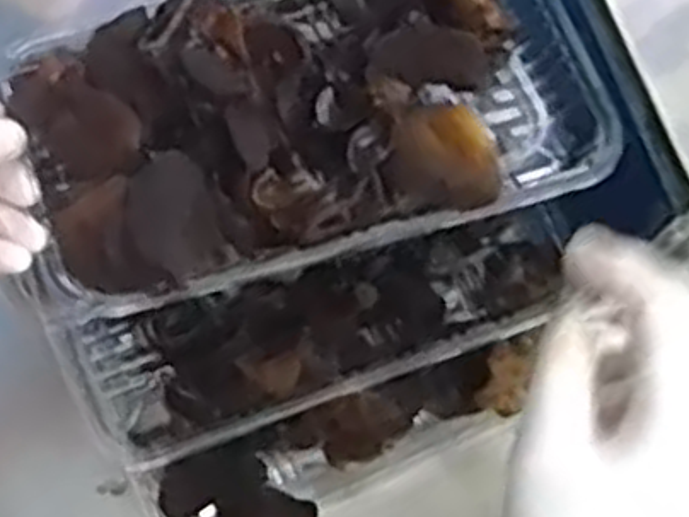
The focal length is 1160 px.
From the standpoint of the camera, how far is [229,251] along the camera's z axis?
0.435 m

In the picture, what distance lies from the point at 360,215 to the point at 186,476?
0.167 m

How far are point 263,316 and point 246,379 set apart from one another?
0.032 meters

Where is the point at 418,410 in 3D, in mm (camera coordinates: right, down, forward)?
(34, 71, 545)

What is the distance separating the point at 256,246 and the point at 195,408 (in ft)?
0.314

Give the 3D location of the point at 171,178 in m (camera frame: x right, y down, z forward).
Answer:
(-0.067, -0.031, 0.440)

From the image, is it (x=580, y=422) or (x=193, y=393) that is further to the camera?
(x=193, y=393)

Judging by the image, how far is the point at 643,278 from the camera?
15.27 inches

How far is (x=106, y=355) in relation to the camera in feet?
1.683

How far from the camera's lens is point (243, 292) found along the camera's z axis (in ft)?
1.649

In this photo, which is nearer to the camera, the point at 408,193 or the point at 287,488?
the point at 408,193

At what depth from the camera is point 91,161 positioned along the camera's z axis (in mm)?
449

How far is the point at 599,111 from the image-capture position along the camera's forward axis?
490 mm

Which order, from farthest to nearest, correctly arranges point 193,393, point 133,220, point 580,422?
point 193,393 > point 133,220 > point 580,422

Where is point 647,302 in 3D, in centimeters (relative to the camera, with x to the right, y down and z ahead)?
(9.4, 1.4, 37.9)

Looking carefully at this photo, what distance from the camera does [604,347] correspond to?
37.6 centimetres

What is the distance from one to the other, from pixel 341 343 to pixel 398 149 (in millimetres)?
95

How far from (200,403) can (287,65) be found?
151 mm

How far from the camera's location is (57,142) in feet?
1.461

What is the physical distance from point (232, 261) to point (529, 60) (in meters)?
0.167

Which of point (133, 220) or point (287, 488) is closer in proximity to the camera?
point (133, 220)

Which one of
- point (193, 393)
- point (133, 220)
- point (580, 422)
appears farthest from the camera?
point (193, 393)

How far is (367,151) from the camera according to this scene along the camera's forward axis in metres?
0.454
